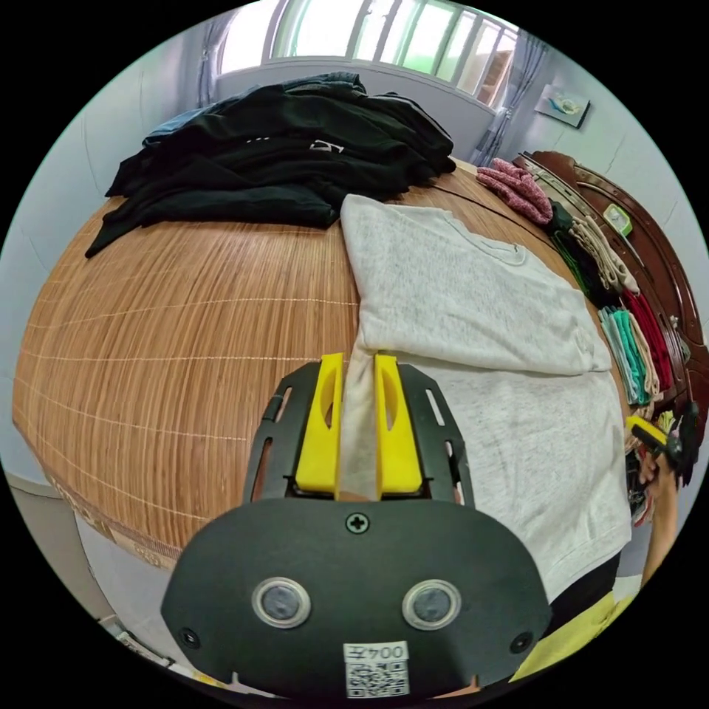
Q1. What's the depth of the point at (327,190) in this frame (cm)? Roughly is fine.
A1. Maybe 32 cm.

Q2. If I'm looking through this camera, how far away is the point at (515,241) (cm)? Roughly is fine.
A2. 51 cm from the camera.

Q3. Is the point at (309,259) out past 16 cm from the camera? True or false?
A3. True

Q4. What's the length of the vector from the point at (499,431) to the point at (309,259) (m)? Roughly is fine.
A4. That's roughly 0.35 m.

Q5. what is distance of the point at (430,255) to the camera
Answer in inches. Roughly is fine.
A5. Close to 13 in.

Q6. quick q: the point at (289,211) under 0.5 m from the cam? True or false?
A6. True

